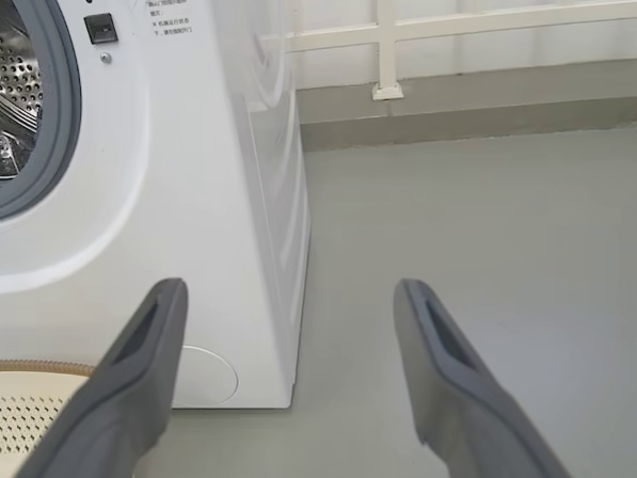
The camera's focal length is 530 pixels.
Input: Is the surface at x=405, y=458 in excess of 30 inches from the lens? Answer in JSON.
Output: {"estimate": false}
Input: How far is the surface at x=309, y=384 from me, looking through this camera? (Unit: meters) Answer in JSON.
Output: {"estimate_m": 0.656}
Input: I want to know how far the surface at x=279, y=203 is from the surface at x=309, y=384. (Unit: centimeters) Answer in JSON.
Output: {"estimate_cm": 23.6}
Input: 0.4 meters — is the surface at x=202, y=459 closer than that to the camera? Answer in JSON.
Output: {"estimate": false}
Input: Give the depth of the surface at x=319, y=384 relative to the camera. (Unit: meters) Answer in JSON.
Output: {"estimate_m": 0.656}
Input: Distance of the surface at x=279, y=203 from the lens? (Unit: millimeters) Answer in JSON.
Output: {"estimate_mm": 571}
